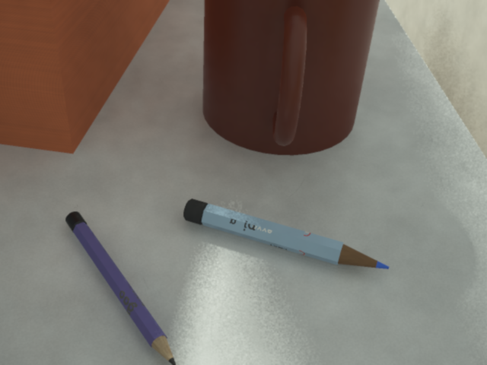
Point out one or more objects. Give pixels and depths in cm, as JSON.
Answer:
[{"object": "pencil", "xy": [276, 235], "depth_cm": 25.9}]

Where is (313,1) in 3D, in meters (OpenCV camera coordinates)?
(0.031, -0.081, 0.266)

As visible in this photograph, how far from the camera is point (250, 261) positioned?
25.8cm

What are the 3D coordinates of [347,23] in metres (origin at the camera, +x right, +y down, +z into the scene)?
(0.049, -0.074, 0.280)

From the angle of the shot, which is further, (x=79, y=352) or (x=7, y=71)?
(x=7, y=71)

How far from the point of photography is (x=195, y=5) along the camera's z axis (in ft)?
1.531

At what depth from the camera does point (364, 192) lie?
0.981 ft

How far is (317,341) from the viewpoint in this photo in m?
0.227

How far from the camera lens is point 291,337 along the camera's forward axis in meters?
0.228

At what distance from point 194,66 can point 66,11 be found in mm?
123

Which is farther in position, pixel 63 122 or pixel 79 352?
pixel 63 122

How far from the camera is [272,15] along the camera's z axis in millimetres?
272

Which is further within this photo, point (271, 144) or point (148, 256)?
point (271, 144)

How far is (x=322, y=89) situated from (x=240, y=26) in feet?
0.167

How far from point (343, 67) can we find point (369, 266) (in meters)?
0.102

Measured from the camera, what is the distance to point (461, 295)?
24.9cm

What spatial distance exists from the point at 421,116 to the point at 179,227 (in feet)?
0.562

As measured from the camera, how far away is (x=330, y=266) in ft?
0.846
